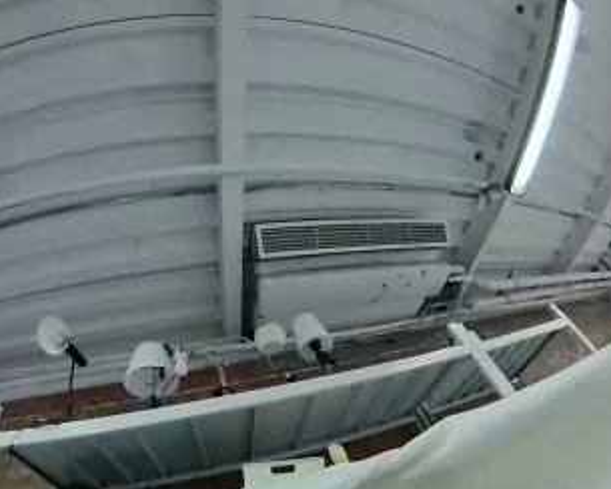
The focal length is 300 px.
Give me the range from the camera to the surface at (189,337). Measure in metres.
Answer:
approximately 1.88 m
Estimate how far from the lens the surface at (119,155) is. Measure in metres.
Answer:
approximately 1.26 m
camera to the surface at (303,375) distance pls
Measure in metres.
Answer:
approximately 1.66 m
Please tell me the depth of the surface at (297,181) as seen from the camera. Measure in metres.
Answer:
approximately 1.70 m
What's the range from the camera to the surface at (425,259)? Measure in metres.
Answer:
approximately 1.99 m
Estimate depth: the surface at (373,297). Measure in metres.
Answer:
approximately 1.87 m
